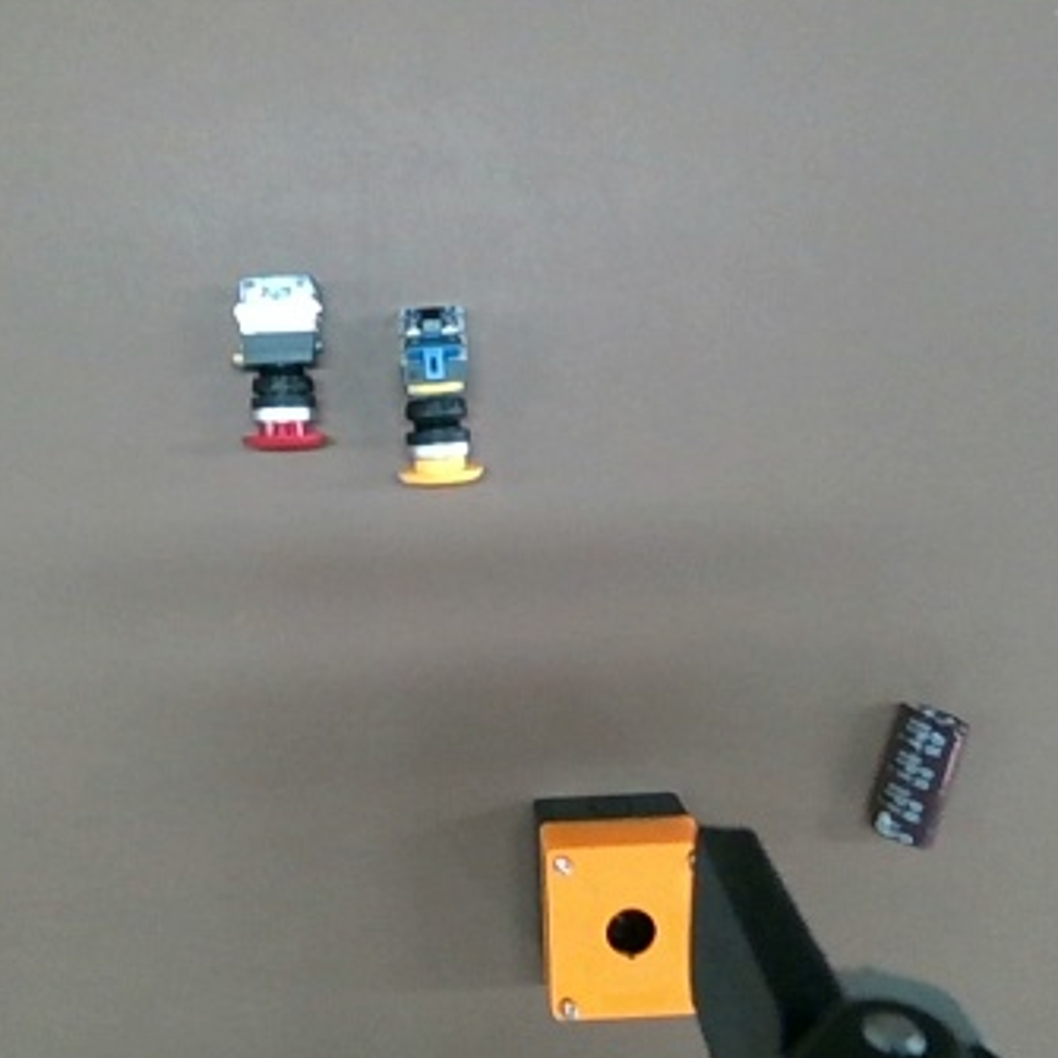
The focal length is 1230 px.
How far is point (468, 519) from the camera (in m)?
0.584
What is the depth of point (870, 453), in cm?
58.4
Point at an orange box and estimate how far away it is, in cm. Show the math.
Location: (617, 873)
Endpoints: (617, 816), (617, 1018)
Span in pixels = 1018 - 816 = 202 px
True span ≈ 8.6 cm
Distance from the camera = focal length * true span / span in pixels = 1230 * 8.6 / 202 = 52.4 cm
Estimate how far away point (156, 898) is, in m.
0.593
